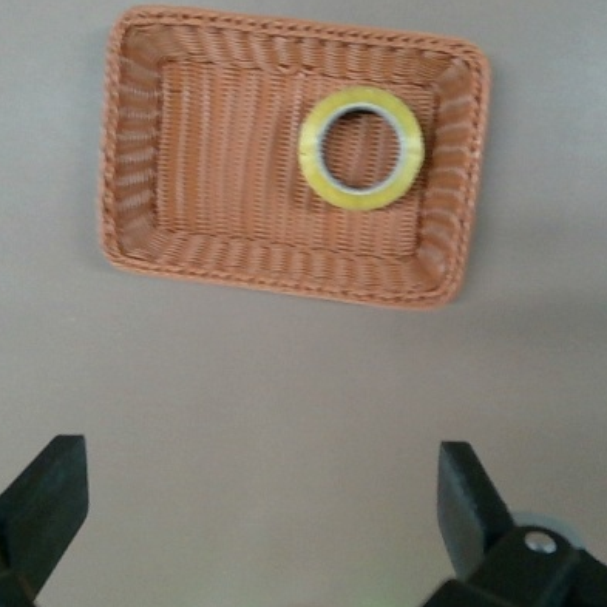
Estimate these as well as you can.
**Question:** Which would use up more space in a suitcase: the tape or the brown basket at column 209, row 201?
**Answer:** The brown basket

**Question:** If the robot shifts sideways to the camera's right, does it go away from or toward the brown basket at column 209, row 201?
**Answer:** Away from

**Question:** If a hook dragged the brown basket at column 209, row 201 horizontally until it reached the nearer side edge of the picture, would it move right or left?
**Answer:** Left

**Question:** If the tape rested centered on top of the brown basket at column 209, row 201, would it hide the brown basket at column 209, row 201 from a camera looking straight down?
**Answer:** No

